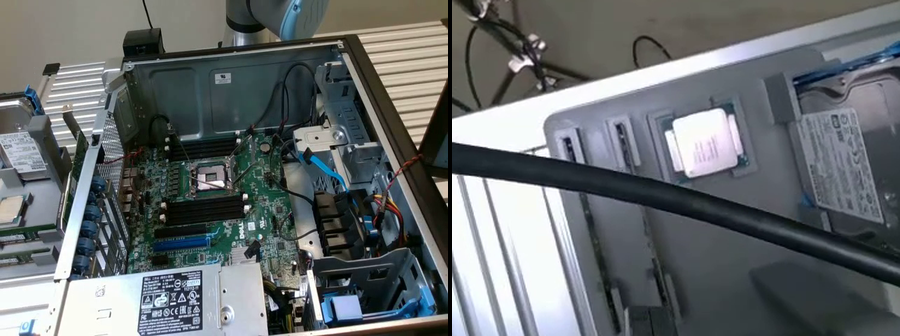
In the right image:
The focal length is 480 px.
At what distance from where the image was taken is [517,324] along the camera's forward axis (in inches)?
13.28

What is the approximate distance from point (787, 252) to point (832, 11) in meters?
1.055

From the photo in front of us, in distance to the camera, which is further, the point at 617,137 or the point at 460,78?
the point at 460,78

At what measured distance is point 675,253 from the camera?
0.343 m

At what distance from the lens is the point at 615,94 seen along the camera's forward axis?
0.337 meters

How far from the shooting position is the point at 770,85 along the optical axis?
1.106 feet

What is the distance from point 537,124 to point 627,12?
914mm

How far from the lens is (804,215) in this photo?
1.135 ft

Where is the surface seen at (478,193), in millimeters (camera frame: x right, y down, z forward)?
(-143, 19, 330)

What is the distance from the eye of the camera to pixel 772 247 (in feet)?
1.160

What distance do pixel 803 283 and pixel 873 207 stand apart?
0.210 ft

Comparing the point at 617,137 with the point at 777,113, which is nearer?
the point at 617,137

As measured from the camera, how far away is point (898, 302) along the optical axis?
0.378m

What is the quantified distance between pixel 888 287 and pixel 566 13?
100.2 cm

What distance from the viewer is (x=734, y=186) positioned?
0.347 m

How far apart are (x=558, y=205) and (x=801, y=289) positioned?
17.1 cm

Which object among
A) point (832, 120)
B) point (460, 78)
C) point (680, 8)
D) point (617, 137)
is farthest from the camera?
point (680, 8)

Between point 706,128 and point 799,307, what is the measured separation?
0.415 ft

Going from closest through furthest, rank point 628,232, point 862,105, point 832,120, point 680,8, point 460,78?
point 862,105
point 832,120
point 628,232
point 460,78
point 680,8

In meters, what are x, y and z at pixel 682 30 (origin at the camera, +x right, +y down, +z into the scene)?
(0.016, -0.347, 1.192)

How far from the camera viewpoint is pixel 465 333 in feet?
1.083

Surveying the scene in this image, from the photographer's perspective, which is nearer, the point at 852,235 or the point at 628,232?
the point at 852,235

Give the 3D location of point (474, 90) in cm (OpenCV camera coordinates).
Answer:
(-49.5, -18.9, 110.5)
